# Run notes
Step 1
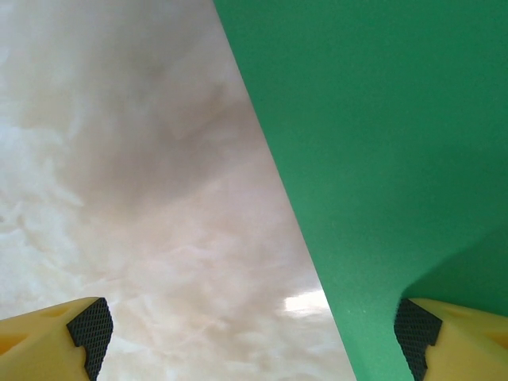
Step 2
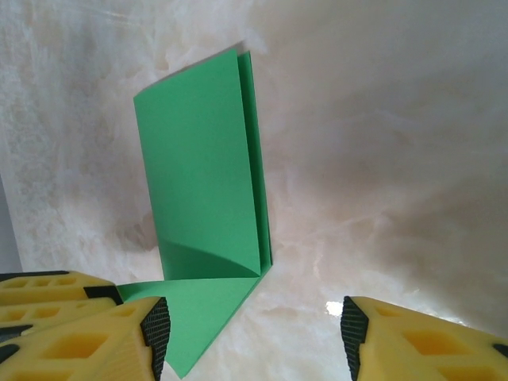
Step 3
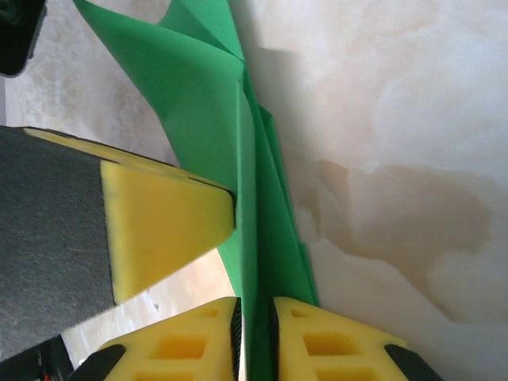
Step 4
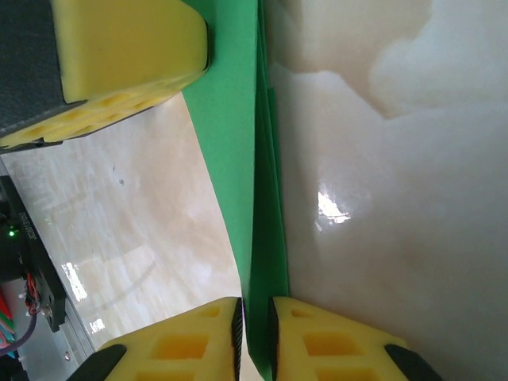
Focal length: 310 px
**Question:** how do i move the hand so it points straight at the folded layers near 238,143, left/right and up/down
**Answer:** 0.00 meters to the left / 0.05 meters up.

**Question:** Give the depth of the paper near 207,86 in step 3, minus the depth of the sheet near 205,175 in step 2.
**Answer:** -0.05 meters.

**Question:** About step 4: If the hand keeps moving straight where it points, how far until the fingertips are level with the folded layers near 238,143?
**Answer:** 0.02 meters.

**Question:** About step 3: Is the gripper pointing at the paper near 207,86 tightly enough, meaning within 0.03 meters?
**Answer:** No.

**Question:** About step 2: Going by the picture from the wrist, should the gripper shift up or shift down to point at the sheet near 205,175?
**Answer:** Up.

